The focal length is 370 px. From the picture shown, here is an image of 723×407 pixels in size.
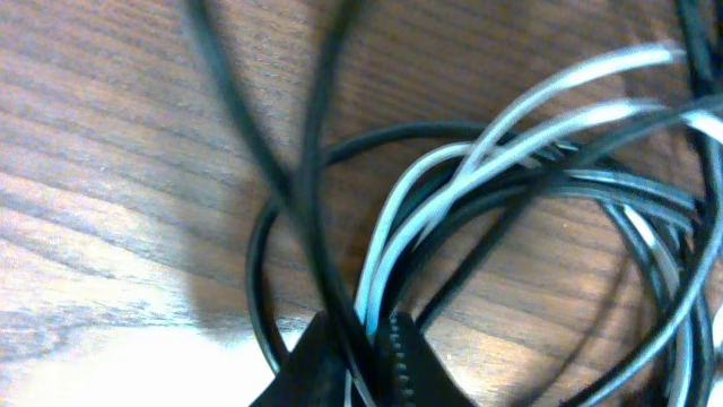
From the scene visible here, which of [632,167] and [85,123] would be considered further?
[632,167]

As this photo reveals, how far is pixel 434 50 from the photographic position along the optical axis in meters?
0.099

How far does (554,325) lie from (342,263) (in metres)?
0.071

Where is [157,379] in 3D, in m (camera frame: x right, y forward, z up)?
(-0.059, 0.103, -0.050)

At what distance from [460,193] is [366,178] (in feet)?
0.089

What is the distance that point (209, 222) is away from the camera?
0.098 metres

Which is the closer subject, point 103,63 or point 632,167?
point 103,63

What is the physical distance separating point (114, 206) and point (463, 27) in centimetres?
10.4

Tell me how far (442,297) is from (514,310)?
0.024 m

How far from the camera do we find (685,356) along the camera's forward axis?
120 mm

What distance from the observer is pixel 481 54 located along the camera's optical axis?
0.330 ft

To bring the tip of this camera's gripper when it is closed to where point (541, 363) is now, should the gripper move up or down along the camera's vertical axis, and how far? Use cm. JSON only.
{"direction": "down", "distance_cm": 1.8}

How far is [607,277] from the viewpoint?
11.6 cm

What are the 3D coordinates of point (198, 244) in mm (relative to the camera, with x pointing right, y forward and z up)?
(-45, 99, -11)

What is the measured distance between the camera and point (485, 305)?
4.42 inches

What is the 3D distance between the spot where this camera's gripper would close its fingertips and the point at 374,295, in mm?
11

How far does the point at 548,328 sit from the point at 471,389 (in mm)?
31

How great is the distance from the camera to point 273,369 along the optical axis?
10.5 centimetres

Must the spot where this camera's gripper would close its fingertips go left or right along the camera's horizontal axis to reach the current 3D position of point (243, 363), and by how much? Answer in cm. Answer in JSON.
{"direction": "left", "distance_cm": 3.4}

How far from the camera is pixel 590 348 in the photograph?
11.9cm

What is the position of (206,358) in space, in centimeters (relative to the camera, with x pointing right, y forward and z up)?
(-4.5, 10.4, -4.4)

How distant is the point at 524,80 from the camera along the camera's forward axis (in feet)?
0.338

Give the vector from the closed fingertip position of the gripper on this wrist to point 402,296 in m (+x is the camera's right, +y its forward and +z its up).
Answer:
(0.012, 0.013, 0.006)
